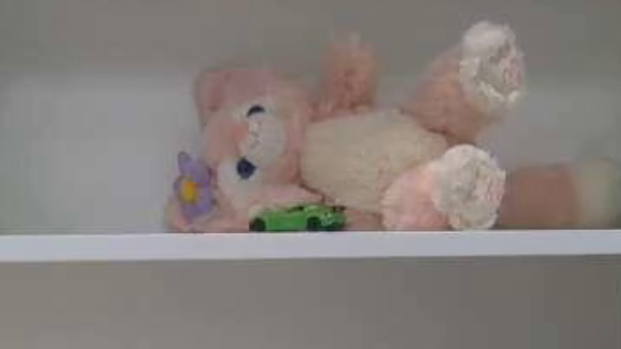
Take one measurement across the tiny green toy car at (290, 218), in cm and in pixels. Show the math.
Actual size ≈ 7.4 cm
Edge pixels: (255, 218), (344, 218)
Apparent size = 344 - 255 = 89 px
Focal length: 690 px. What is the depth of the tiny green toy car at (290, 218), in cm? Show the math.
Depth = focal length × actual size / apparent size = 690 × 7.4 / 89 = 57.4 cm
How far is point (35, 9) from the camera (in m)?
0.696
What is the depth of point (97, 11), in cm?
70.0
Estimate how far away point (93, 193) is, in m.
0.711
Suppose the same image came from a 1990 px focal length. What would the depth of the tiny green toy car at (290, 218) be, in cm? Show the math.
Depth = focal length × actual size / apparent size = 1990 × 7.4 / 89 = 165.5 cm
